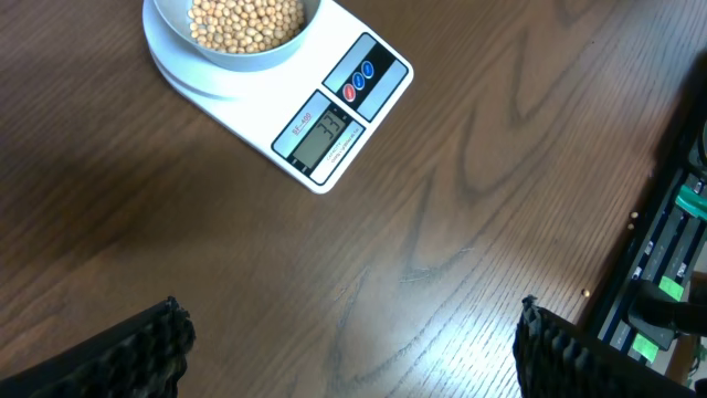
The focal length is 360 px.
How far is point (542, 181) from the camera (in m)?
0.359
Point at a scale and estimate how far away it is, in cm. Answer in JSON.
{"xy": [305, 108], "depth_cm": 30.9}
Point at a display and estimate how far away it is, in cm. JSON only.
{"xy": [327, 128], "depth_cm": 31.3}
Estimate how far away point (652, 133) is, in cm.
38.8
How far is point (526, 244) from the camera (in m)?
0.345
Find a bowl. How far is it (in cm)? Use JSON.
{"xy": [259, 61], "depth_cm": 26.2}
